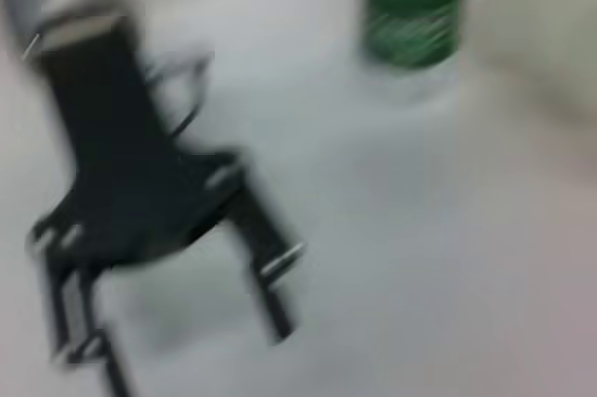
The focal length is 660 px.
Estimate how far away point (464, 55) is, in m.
0.422
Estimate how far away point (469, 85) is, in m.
0.408
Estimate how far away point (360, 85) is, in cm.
41.9
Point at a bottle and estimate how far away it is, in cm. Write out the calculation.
Location: (413, 7)
Edges: (365, 4), (459, 9)
Apparent size = sqrt((459 - 365)**2 + (9 - 4)**2) = 94 px
True size ~ 5.1 cm
Depth = focal length * true size / apparent size = 660 * 5.1 / 94 = 35.8 cm
